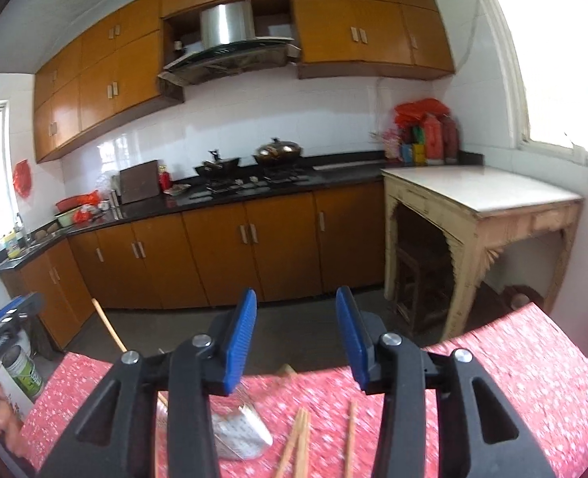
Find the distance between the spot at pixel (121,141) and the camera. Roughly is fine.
The spot at pixel (121,141) sits about 1.6m away.

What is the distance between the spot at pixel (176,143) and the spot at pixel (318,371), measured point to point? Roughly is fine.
I'd say 1.8m.

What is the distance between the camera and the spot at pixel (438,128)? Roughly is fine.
Roughly 1.3m.

